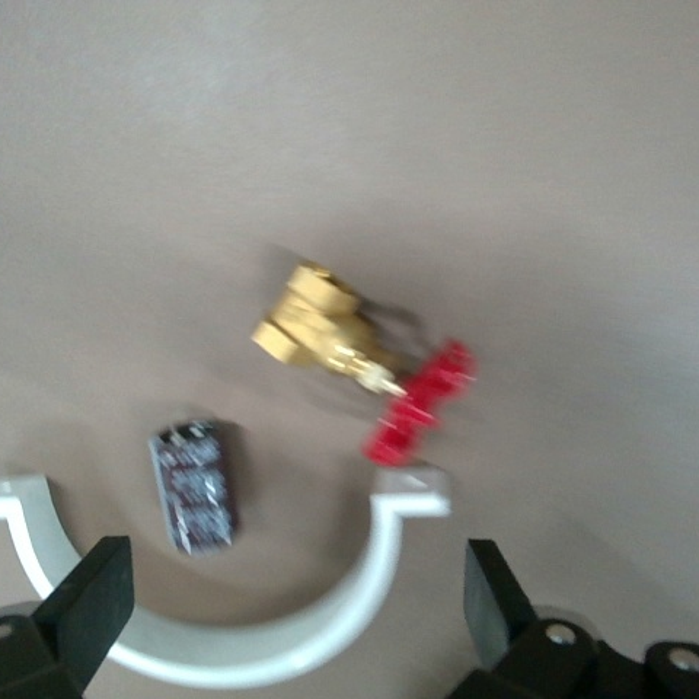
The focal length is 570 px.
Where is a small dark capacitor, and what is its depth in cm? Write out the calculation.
Position in the image: (194, 485)
Edges: (184, 423), (204, 553)
Span in pixels = √((204 - 184)² + (553 - 423)²) = 132 px
Real span ≈ 5.2 cm
Distance from the camera = focal length · real span / span in pixels = 570 · 5.2 / 132 = 22.5 cm
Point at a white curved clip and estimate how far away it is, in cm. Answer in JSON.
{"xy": [229, 660], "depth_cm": 24.8}
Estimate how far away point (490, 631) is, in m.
0.12
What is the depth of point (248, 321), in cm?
22.6
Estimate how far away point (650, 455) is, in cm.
22.5
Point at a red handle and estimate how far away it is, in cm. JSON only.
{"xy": [407, 418], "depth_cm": 18.2}
